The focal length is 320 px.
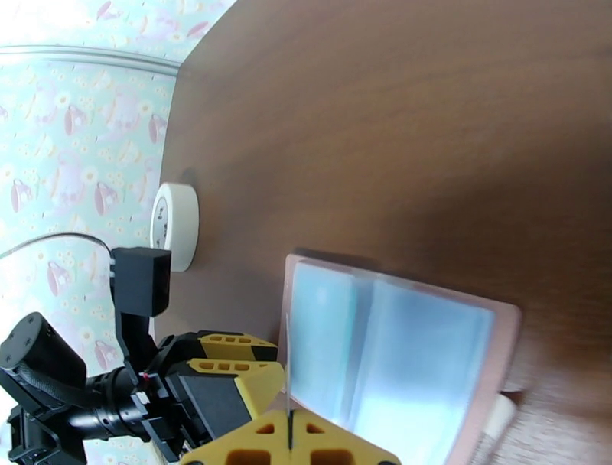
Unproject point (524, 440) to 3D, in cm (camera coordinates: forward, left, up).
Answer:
(9.9, -10.5, -8.7)

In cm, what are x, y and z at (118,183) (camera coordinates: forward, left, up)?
(53.8, 35.0, 13.3)

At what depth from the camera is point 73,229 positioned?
0.486 meters

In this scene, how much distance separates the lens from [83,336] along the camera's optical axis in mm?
504

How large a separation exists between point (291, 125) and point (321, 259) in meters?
0.112

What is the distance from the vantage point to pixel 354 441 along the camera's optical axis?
6.9cm

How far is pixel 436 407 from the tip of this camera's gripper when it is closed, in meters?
0.090

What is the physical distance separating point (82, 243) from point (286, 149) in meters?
0.478

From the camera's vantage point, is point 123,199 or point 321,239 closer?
point 321,239

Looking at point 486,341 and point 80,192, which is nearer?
point 486,341

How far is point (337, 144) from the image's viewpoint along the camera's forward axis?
7.98 inches

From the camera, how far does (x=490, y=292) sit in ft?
0.411

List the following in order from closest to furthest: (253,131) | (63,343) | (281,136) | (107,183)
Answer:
(63,343), (281,136), (253,131), (107,183)

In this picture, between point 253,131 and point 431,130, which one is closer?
point 431,130

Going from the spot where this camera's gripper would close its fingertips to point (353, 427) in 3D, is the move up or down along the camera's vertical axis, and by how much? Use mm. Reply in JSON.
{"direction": "down", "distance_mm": 63}

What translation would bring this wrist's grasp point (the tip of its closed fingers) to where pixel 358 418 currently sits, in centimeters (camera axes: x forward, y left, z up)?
(9.0, -3.4, -5.4)

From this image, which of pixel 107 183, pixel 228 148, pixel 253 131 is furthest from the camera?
pixel 107 183

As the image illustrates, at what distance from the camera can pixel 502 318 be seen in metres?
0.120

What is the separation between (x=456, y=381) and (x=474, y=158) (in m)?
0.108

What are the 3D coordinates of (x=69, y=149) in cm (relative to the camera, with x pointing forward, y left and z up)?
(46.3, 44.1, 19.7)

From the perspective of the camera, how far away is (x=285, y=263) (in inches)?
9.47

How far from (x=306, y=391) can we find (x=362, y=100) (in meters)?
0.203

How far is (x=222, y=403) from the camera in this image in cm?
18.3

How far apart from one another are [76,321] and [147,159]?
35.0 cm

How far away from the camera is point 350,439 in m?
0.070

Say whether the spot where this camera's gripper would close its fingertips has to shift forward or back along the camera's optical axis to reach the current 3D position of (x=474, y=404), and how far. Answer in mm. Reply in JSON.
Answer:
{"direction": "forward", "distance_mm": 35}

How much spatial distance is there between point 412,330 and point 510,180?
0.090m
